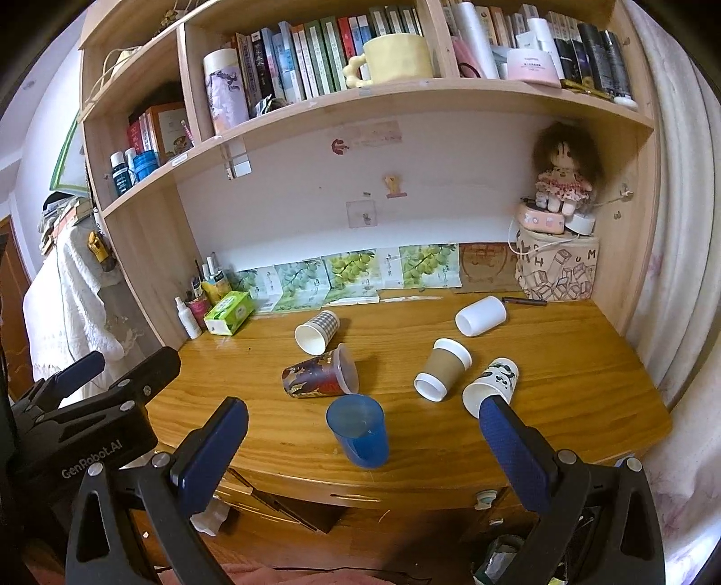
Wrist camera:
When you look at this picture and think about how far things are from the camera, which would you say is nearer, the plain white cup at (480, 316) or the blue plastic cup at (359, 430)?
blue plastic cup
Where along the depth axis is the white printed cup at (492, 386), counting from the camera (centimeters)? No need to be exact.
34
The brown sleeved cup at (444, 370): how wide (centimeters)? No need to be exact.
6
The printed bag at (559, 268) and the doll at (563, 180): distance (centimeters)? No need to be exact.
20
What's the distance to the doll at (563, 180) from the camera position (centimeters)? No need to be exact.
43
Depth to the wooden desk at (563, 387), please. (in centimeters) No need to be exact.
37
